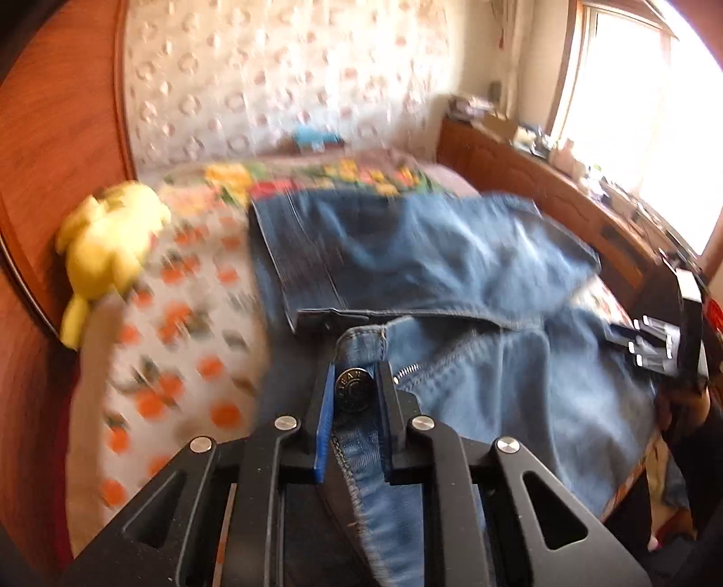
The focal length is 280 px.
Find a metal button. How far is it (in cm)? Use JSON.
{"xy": [355, 384], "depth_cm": 12.8}
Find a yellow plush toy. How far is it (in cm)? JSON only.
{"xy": [124, 211], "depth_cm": 44.9}
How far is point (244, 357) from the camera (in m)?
0.19
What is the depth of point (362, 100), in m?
1.54
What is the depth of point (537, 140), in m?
1.31
